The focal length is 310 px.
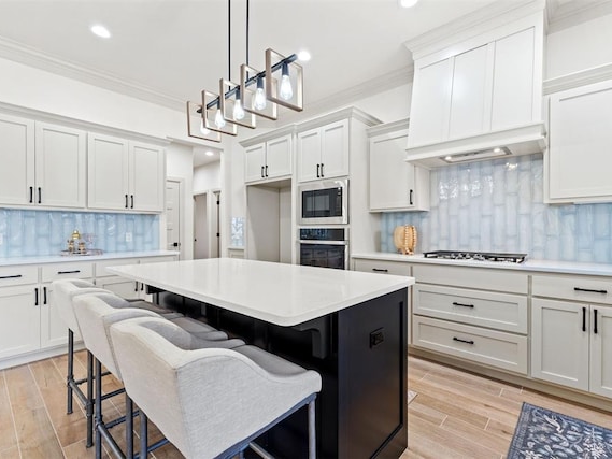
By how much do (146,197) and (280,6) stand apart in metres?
2.72

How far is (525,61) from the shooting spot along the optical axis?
2333 mm

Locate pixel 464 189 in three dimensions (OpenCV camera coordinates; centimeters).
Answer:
(160, -40, 305)

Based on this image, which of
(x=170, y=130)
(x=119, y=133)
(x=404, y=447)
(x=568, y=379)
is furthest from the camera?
(x=170, y=130)

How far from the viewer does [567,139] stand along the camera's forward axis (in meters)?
2.26

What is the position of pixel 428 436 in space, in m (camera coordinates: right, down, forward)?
(0.72, 1.21, 1.78)

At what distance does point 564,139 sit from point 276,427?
278 centimetres

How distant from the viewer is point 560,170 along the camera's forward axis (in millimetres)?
2294

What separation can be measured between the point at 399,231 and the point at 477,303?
107 centimetres

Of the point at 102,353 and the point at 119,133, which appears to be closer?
the point at 102,353

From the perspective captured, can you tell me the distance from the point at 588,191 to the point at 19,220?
5149 millimetres

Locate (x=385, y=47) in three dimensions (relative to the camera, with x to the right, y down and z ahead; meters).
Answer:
(0.80, -1.82, 3.08)

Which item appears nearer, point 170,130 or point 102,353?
point 102,353

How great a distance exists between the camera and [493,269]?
2367mm

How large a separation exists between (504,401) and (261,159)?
370 cm

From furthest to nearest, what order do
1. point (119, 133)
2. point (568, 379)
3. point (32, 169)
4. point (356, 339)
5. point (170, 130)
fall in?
1. point (170, 130)
2. point (119, 133)
3. point (32, 169)
4. point (568, 379)
5. point (356, 339)

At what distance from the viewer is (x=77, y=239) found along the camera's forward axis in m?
3.64

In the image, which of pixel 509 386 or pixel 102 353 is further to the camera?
pixel 509 386

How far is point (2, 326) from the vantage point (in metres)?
2.79

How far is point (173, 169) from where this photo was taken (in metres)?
5.25

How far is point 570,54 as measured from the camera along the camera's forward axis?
251 centimetres

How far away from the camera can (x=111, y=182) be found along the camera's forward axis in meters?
3.73

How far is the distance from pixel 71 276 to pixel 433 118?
3773 millimetres
